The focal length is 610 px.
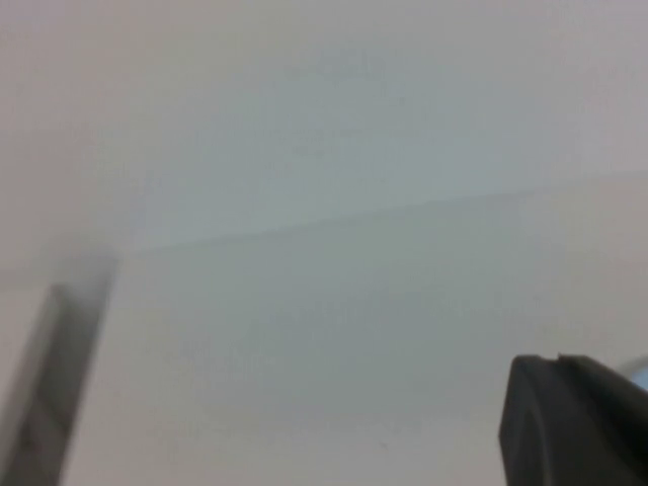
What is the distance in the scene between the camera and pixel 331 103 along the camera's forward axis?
0.560 m

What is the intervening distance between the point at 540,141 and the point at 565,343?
222 millimetres

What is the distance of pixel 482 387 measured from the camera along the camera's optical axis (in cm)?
45.8

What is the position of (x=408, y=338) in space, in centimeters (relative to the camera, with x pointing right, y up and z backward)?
(6.7, -7.4, -50.6)

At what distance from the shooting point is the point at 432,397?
458mm

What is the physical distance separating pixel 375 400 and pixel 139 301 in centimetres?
26.0

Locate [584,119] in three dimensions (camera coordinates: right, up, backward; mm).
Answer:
(248, 124, -596)

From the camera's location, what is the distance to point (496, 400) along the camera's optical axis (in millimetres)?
448

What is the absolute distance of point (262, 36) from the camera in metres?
0.517

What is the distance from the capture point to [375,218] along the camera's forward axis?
63.7 cm

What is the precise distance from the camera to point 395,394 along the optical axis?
0.466 meters

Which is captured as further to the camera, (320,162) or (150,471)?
(320,162)

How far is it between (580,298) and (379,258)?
0.179 m

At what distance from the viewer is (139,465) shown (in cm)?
45.2

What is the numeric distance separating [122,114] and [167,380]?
0.235m

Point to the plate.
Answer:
(641, 371)

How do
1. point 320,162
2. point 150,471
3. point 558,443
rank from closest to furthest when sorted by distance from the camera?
point 558,443
point 150,471
point 320,162
